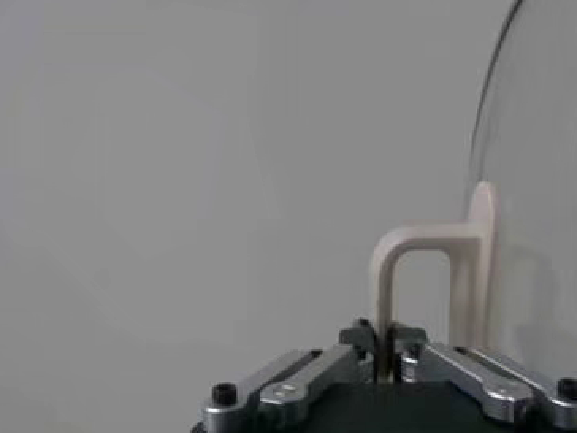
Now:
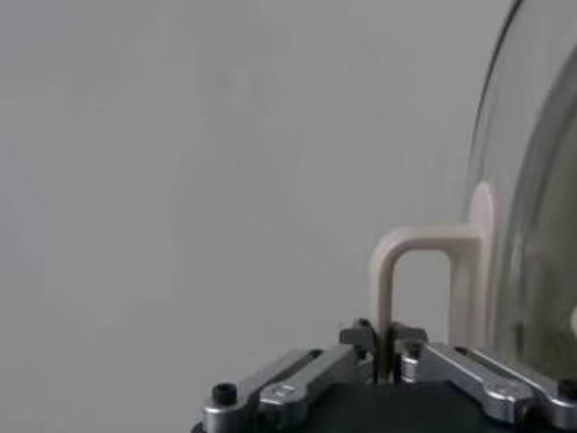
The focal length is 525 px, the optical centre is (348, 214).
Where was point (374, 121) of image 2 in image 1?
[451, 37]
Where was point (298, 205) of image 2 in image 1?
[370, 118]
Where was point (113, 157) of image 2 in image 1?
[188, 63]
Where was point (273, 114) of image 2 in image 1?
[350, 26]
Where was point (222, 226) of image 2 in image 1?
[293, 135]
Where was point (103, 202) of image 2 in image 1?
[176, 107]
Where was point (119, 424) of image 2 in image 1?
[178, 333]
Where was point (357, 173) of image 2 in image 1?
[431, 88]
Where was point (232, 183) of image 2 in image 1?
[305, 93]
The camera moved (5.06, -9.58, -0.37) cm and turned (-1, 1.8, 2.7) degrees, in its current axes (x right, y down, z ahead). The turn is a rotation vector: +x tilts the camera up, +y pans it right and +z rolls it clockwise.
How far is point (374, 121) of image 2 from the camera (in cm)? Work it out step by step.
In image 1: (451, 37)
Lens distortion: small
Without the rotation = (451, 37) rotated by (1, -1.8, -2.7) degrees = (426, 23)
Shift in y = 23 − 121 = -98 px
Pixels from centre = 23 − 214 = -191 px
Depth = (focal length × move down − pixels from centre × move ahead) ÷ shift = (525 × (-9.58) − (-191) × (-0.37)) ÷ (-98) = (-5029.5 − 70.67) ÷ (-98) = -5100.17 ÷ (-98) = 52.0 cm
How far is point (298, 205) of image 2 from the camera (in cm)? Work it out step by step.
In image 1: (370, 118)
Lens distortion: small
Without the rotation = (370, 118) rotated by (1, -1.8, -2.7) degrees = (349, 108)
Shift in y = 108 − 205 = -97 px
Pixels from centre = 108 − 214 = -106 px
Depth = (focal length × move down − pixels from centre × move ahead) ÷ shift = (525 × (-9.58) − (-106) × (-0.37)) ÷ (-97) = (-5029.5 − 39.22) ÷ (-97) = -5068.72 ÷ (-97) = 52.3 cm
